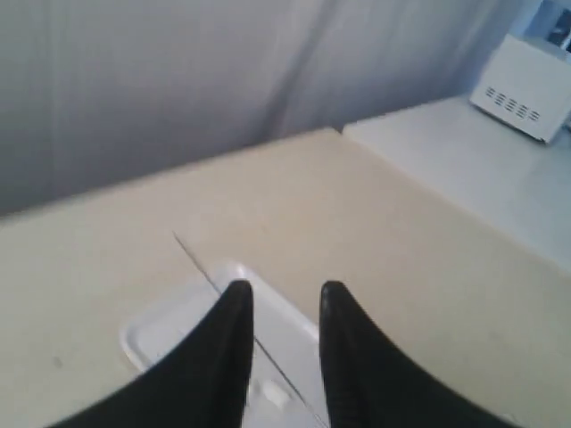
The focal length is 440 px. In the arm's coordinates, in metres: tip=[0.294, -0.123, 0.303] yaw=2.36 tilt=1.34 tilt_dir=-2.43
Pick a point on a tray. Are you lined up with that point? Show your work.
Tray: at (152, 335)
Spot straight below the gripper: below the image
Offset right in the image ≈ -0.044 m
Offset up in the image ≈ 0.225 m
Image right, in the arm's axes = (cos(yaw), sin(yaw)) = (cos(2.36), sin(2.36)) = (-0.710, 0.704)
Image up, in the arm's axes = (-sin(yaw), cos(yaw)) = (-0.704, -0.710)
Move = offset right × image right + offset up × image up = -0.044 × (-0.710, 0.704) + 0.225 × (-0.704, -0.710) = (-0.127, -0.191) m
New position = tip + move = (0.294, -0.123) + (-0.127, -0.191) = (0.167, -0.314) m
Distance to move = √((-0.127)² + (-0.191)²) = 0.229 m
Lined up (within 0.02 m)? 0.229 ≥ 0.02, so no
